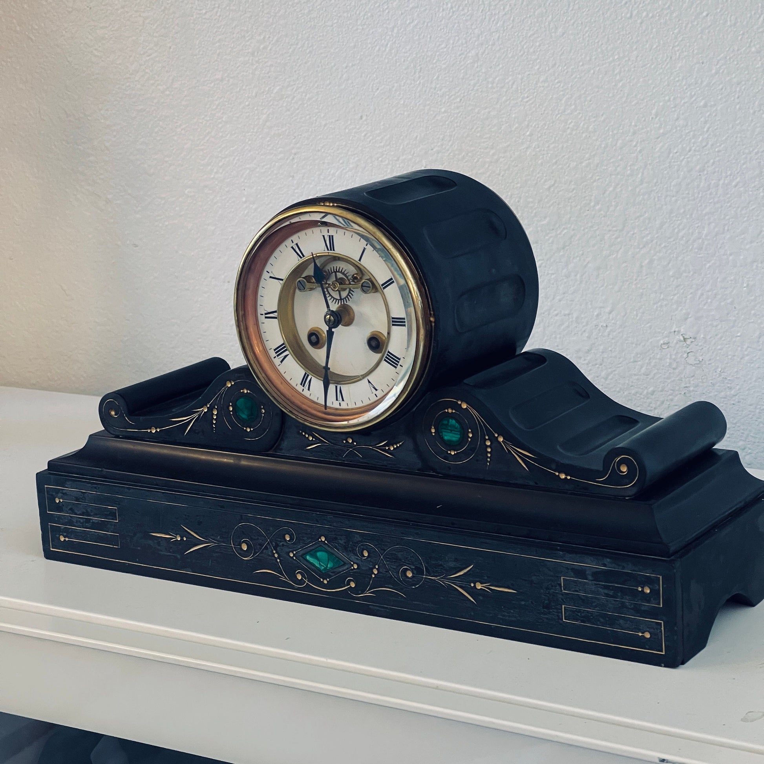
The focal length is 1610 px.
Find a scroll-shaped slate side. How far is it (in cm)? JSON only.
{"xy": [558, 430], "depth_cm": 107.2}
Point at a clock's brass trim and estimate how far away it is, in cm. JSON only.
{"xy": [280, 382], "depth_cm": 109.5}
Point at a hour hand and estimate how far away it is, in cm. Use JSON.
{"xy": [320, 280], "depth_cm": 107.1}
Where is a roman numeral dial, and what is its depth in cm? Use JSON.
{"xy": [331, 317], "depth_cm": 106.6}
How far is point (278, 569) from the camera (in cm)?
111.8
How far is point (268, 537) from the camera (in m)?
1.114
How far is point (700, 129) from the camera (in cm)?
134.9
